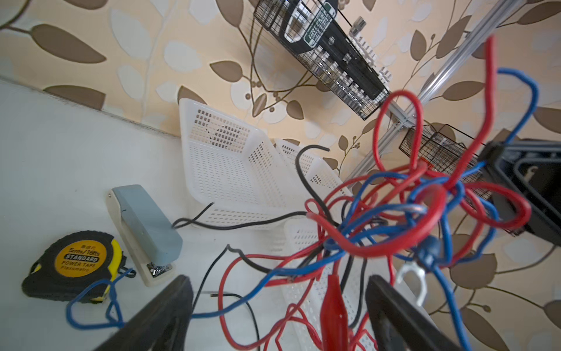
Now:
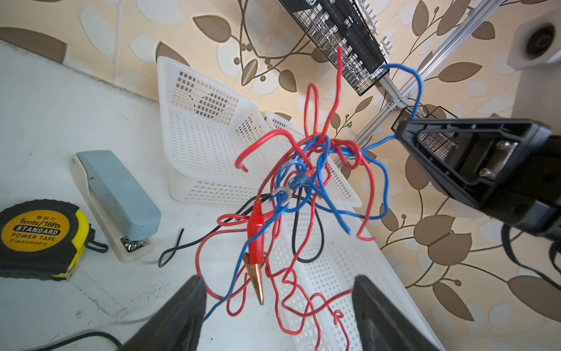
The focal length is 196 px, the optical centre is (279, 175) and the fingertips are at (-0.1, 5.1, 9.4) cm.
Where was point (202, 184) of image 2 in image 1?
[219, 212]
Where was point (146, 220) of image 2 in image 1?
[170, 247]
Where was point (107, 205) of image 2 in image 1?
[137, 234]
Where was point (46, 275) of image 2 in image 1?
[87, 298]
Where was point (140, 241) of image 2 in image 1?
[163, 266]
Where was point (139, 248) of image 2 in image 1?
[163, 273]
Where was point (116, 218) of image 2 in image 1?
[143, 246]
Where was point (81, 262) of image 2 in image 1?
[114, 287]
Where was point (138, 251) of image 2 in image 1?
[161, 276]
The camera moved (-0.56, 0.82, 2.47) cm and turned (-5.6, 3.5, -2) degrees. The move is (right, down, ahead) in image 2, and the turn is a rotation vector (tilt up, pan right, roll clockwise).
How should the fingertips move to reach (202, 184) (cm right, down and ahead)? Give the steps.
Match in image 1: (219, 212)
Lens distortion: small
With the camera's turn undone = (219, 212) rotated by (5.6, -3.5, 2) degrees = (206, 191)
Shift in y = 191 - 184 = 7 px, too small to triangulate
Depth by eye ≈ 30.4 cm
Right of the camera = (x - centre x) * depth / focal length = (202 - 279) * 30.4 / 196 = -11.9 cm
Down from the camera = (y - centre y) * depth / focal length = (184 - 175) * 30.4 / 196 = 1.4 cm
Offset = (right, down, depth) - fingertips = (-11.9, 1.4, 30.4) - (-0.1, 5.1, 9.4) = (-11.8, -3.7, 21.0) cm
If I closed now, would that point be between the fingertips? no
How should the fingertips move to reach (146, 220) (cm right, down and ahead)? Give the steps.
Match in image 1: (170, 247)
Lens distortion: small
With the camera's turn undone = (170, 247) rotated by (5.6, -3.5, 2) degrees = (155, 224)
Shift in x = 155 - 146 = 9 px, too small to triangulate
Depth by eye ≈ 22.7 cm
Right of the camera ≈ -15.5 cm
Down from the camera ≈ 4.9 cm
Offset = (right, down, depth) - fingertips = (-15.5, 4.9, 22.7) - (-0.1, 5.1, 9.4) = (-15.4, -0.2, 13.3) cm
If I closed now, would that point be between the fingertips? no
